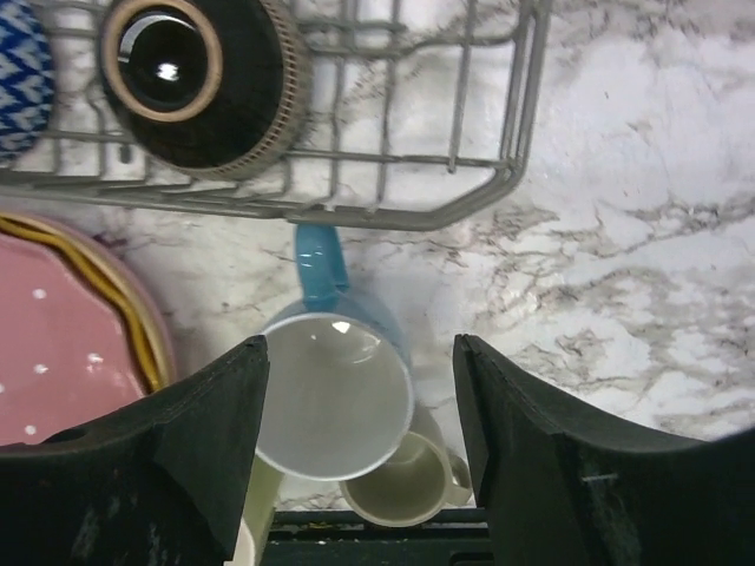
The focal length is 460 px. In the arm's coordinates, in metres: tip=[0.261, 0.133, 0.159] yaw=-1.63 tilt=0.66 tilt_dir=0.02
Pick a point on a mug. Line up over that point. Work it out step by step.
Mug: pixel (345, 344)
Spot straight below the gripper: (387, 268)
Offset right in the picture ≈ -0.026 m
Offset up in the picture ≈ -0.043 m
Picture right, in the arm's axes = (cos(yaw), sin(yaw)) = (cos(-1.63), sin(-1.63)) = (-0.059, -0.998)
Picture up, in the arm's axes = (-sin(yaw), cos(yaw)) = (0.998, -0.059)
Move = offset right × picture right + offset up × picture up = -0.026 × (-0.059, -0.998) + (-0.043) × (0.998, -0.059) = (-0.041, 0.028) m
Goal = tip + move = (0.261, 0.133) + (-0.041, 0.028) = (0.220, 0.161) m
Distance to move = √((-0.041)² + 0.028²) = 0.050 m
Lined up before the move (within 0.02 m)? 0.050 ≥ 0.02, so no
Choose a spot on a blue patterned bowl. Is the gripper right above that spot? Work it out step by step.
Blue patterned bowl: pixel (27, 85)
Spot straight below the gripper: (387, 268)
Offset right in the picture ≈ -0.197 m
Offset up in the picture ≈ 0.111 m
Picture right, in the arm's axes = (cos(yaw), sin(yaw)) = (cos(-1.63), sin(-1.63)) = (-0.059, -0.998)
Picture up, in the arm's axes = (-sin(yaw), cos(yaw)) = (0.998, -0.059)
Move = offset right × picture right + offset up × picture up = -0.197 × (-0.059, -0.998) + 0.111 × (0.998, -0.059) = (0.122, 0.190) m
Goal = tip + move = (0.261, 0.133) + (0.122, 0.190) = (0.383, 0.323) m
Distance to move = √(0.122² + 0.190²) = 0.226 m
Lined up (within 0.02 m)? 0.226 ≥ 0.02, so no
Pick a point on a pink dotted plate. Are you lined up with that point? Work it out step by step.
Pink dotted plate: pixel (69, 372)
Spot straight below the gripper: (387, 268)
Offset right in the picture ≈ -0.185 m
Offset up in the picture ≈ -0.052 m
Picture right, in the arm's axes = (cos(yaw), sin(yaw)) = (cos(-1.63), sin(-1.63)) = (-0.059, -0.998)
Picture up, in the arm's axes = (-sin(yaw), cos(yaw)) = (0.998, -0.059)
Move = offset right × picture right + offset up × picture up = -0.185 × (-0.059, -0.998) + (-0.052) × (0.998, -0.059) = (-0.041, 0.188) m
Goal = tip + move = (0.261, 0.133) + (-0.041, 0.188) = (0.220, 0.321) m
Distance to move = √((-0.041)² + 0.188²) = 0.192 m
Lined up (within 0.02 m)? 0.192 ≥ 0.02, so no
